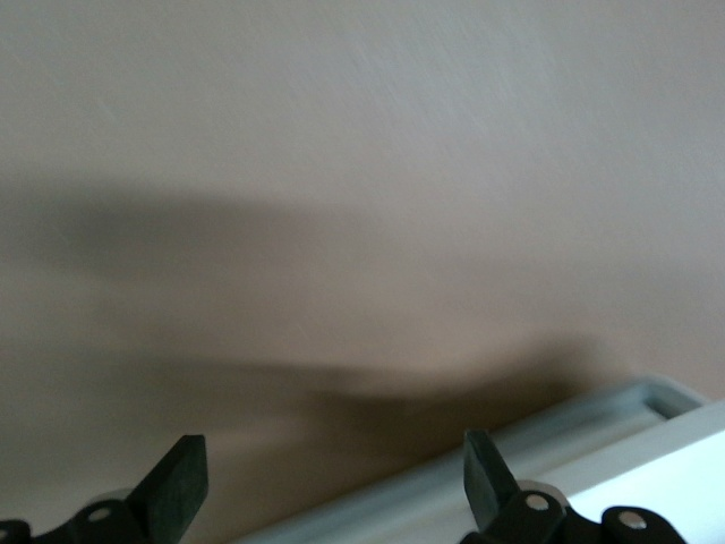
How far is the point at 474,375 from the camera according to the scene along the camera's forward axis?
218mm

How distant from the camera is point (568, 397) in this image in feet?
0.754

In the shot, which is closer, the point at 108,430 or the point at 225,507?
the point at 108,430

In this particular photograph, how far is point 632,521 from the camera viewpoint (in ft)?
0.310

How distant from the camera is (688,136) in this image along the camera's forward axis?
0.643 ft

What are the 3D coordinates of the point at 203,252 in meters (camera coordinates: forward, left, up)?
(0.180, 0.067, 0.010)

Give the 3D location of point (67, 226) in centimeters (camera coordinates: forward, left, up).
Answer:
(17.0, 11.7, 2.0)

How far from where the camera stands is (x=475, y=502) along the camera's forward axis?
135mm

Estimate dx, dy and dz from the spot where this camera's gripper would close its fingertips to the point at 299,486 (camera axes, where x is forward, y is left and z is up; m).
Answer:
(0.058, 0.023, -0.044)

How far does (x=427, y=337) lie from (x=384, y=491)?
0.082 meters

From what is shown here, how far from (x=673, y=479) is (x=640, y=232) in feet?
0.353

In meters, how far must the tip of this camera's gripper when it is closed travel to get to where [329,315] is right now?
0.056

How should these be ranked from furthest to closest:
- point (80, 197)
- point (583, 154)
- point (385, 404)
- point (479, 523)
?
point (385, 404) > point (583, 154) > point (80, 197) > point (479, 523)

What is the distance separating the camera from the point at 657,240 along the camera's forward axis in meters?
0.210

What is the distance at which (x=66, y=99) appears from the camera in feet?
0.515

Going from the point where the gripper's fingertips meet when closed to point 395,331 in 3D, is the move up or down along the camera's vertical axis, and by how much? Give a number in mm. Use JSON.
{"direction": "up", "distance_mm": 37}

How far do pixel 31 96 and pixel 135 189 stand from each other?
45 millimetres

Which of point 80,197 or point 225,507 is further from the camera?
point 225,507

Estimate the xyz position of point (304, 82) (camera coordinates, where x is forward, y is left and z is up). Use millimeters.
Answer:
(167, 24, 74)

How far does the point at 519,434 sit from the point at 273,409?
0.403 feet

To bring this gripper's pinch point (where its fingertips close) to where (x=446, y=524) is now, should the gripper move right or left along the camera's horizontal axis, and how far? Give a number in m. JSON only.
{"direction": "right", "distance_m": 0.045}

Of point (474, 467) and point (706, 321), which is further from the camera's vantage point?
point (706, 321)

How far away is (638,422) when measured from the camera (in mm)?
210

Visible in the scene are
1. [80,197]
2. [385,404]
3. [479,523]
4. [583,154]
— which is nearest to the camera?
[479,523]

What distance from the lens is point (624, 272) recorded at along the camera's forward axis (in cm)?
21.2

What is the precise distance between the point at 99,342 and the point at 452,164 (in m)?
0.168
